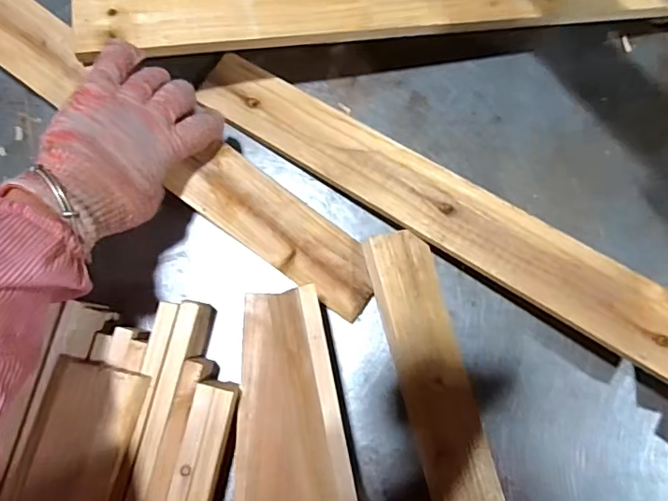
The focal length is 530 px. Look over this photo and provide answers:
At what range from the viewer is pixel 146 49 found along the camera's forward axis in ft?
1.297

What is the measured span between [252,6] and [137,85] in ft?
0.382

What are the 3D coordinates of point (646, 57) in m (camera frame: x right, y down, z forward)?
(0.287, -0.180, 0.511)

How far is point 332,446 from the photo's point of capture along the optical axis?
375mm

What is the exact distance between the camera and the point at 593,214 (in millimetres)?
497

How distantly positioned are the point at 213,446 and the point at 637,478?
0.340 meters

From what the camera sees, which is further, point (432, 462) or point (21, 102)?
point (21, 102)

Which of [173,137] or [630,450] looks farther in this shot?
[630,450]

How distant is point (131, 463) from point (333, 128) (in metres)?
0.314

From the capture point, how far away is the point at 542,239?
0.433 m

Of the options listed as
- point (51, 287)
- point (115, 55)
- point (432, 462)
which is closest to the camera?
point (51, 287)

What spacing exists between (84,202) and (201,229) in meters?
0.148

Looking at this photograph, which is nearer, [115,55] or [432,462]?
[115,55]

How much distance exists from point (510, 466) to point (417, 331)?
139 mm

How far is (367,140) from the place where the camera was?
462 millimetres

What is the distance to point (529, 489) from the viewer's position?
0.459m

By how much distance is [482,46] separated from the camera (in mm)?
511

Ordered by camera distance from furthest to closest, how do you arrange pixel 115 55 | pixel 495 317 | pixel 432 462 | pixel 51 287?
pixel 495 317, pixel 432 462, pixel 115 55, pixel 51 287

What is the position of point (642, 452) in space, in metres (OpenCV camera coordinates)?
(0.248, 0.163, 0.463)

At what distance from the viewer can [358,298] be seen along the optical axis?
0.459 metres

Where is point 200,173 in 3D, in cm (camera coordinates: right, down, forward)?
(-11.2, -6.5, 43.3)

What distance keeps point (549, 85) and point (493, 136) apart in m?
0.073

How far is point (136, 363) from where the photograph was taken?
40.7 centimetres
